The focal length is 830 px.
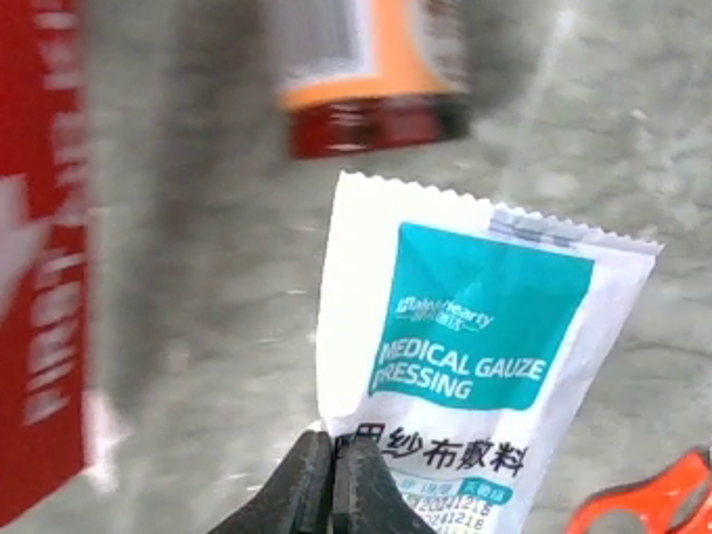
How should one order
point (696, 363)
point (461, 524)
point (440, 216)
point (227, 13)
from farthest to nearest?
1. point (227, 13)
2. point (696, 363)
3. point (461, 524)
4. point (440, 216)

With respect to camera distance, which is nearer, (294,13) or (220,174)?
(294,13)

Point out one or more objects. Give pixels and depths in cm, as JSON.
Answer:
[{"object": "gauze", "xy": [478, 369], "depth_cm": 14.0}]

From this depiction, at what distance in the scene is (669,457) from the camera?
0.21 m

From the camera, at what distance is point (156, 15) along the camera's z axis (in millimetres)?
239

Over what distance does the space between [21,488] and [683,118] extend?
18.6 centimetres

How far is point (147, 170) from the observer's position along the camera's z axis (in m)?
0.25

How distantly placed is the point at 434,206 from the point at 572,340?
0.121ft

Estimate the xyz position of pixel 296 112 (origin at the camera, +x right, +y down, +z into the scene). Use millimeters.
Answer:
(-13, -34, 189)

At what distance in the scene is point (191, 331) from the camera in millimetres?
255

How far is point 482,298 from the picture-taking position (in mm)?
135

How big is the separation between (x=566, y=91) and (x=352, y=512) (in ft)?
0.46

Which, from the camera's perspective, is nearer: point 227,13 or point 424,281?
point 424,281

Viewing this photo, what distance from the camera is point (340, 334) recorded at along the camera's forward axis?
0.439ft

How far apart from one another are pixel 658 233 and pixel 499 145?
46mm

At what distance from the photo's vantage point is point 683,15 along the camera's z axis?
0.642ft

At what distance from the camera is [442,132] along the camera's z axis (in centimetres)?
18.6

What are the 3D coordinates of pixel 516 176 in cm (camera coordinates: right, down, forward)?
(4.1, -2.3, 21.5)
